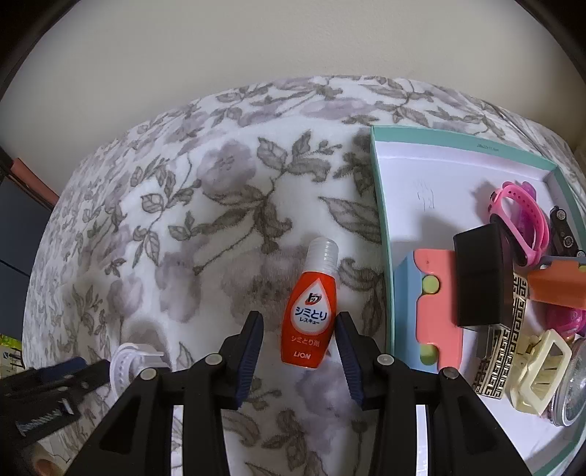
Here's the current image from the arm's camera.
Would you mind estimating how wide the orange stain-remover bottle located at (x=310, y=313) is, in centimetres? I'd estimate 2.5cm.
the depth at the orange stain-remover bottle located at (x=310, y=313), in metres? 0.110m from the camera.
